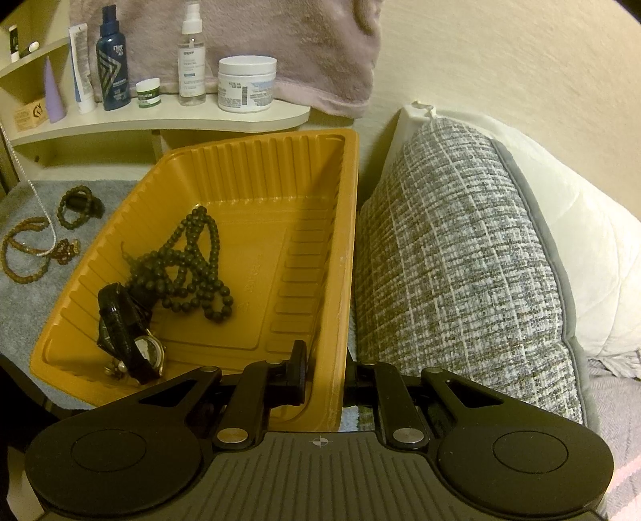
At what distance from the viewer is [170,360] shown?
0.638 ft

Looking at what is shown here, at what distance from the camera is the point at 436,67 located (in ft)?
0.98

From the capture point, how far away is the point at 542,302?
5.65 inches

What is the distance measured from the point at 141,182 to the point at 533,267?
0.33 metres

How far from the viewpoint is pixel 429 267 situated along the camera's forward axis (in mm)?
191

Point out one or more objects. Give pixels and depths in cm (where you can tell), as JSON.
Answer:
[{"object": "black-strap watch", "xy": [128, 337]}, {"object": "dark bead necklace", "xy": [192, 265]}, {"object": "ribbed orange plastic tray", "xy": [257, 200], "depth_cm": 30.6}, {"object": "cream shelf", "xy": [160, 120], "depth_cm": 26.2}]

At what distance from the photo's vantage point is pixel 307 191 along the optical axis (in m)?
0.30

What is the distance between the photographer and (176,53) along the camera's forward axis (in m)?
0.26

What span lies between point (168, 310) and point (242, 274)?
0.07 m

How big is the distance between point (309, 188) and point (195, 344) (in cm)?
18.4

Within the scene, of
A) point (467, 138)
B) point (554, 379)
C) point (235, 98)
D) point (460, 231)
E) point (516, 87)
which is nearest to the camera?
point (554, 379)

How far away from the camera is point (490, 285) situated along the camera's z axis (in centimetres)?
15.9

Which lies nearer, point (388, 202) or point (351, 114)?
point (388, 202)

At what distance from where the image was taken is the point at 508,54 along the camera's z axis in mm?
255

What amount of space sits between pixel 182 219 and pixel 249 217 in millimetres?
76

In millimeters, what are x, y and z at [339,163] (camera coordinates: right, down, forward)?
(20, -107, 268)

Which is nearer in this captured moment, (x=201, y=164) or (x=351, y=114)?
(x=201, y=164)

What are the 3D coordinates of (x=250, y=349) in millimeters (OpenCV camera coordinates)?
(-46, 49, 199)
